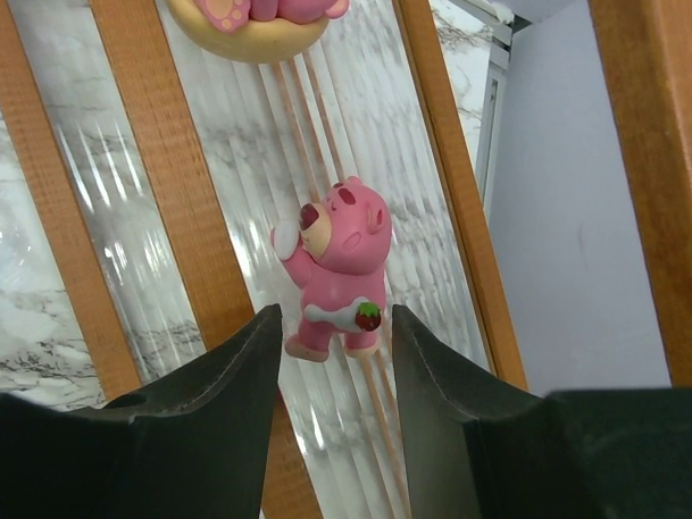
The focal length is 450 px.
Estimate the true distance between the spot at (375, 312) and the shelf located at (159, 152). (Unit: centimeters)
Approximately 9.0 cm.

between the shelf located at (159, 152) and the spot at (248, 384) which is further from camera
The shelf located at (159, 152).

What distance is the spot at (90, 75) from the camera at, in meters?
Approximately 0.278 m.

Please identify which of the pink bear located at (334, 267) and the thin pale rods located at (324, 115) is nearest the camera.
The pink bear.

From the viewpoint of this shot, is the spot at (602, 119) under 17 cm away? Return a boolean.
False

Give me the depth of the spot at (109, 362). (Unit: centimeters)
Approximately 25.8 cm.

